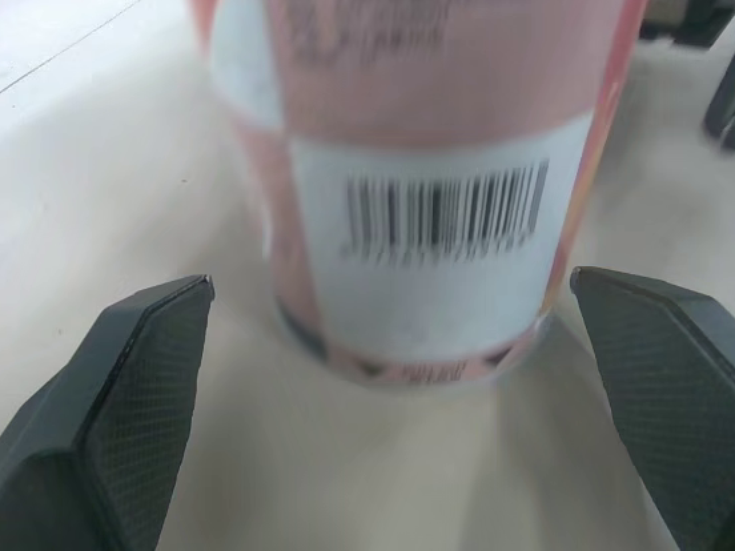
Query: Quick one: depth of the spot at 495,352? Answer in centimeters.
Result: 9.9 centimeters.
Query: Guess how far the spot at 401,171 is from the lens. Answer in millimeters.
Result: 64 millimeters.
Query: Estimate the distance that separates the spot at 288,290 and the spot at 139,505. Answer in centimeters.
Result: 4.3 centimeters.
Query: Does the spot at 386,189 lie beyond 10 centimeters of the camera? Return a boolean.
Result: False
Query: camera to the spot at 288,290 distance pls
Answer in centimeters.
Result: 9.5 centimeters.
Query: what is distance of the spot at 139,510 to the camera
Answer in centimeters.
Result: 6.4 centimeters.
